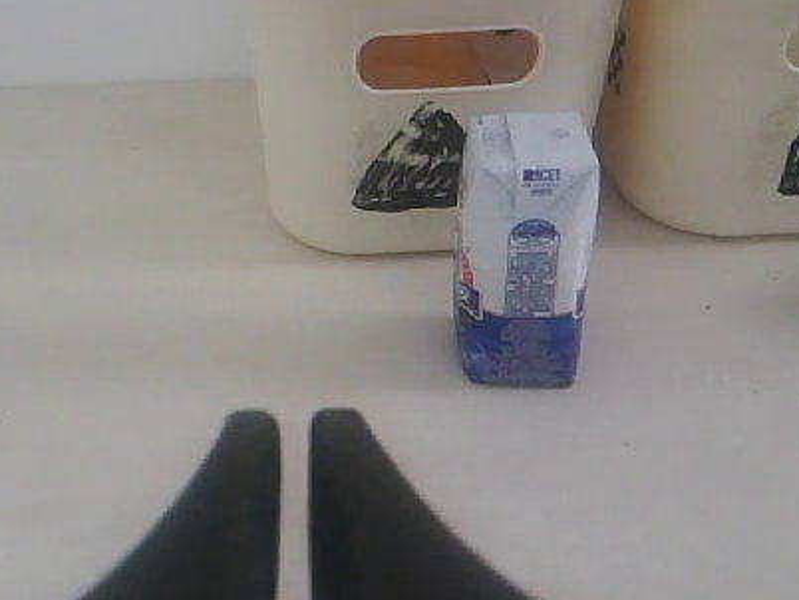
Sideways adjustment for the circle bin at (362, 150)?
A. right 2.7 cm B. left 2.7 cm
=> A
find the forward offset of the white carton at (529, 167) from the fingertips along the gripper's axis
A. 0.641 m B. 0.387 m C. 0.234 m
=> C
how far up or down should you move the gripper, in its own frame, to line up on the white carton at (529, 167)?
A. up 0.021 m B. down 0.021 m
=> B
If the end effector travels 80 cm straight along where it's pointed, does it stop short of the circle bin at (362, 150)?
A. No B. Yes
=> A
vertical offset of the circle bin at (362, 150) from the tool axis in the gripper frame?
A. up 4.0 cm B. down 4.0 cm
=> B
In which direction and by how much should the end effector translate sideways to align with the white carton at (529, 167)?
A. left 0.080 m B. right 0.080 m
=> B
